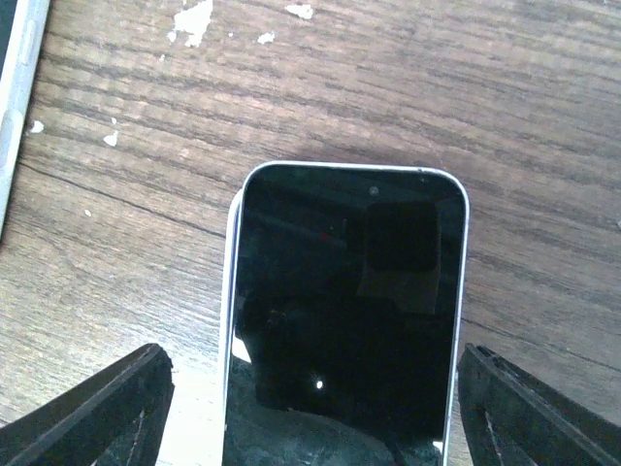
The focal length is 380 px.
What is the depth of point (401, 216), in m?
0.116
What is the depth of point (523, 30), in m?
0.137
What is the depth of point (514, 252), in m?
0.132
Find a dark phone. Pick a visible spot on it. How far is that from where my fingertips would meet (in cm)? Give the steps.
Where the fingertips would meet: pixel (314, 369), depth ~ 9.5 cm
Dark phone: pixel (350, 254), depth ~ 11.9 cm
Ahead = object depth - fingertip depth = 11.9 - 9.5 = 2.4 cm
Right of the fingertips ~ 1.2 cm
Down from the fingertips ~ -2.8 cm
Distance = sqrt(ahead**2 + right**2 + down**2) = sqrt(2.4**2 + 1.2**2 + (-2.8)**2) = 3.9 cm
